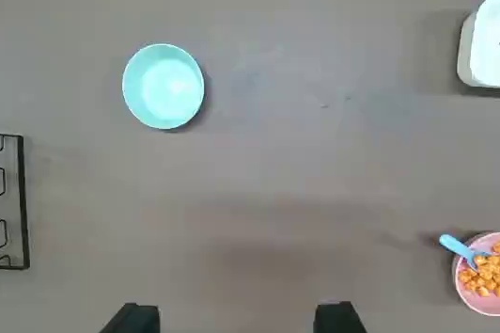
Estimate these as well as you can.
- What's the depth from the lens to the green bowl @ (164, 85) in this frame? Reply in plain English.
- The green bowl @ (164, 85) lies at roughly 0.563 meters from the camera.
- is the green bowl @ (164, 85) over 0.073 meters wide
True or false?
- true
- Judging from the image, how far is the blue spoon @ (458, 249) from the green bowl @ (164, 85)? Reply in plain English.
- Measured point to point, the blue spoon @ (458, 249) and the green bowl @ (164, 85) are 0.502 meters apart.
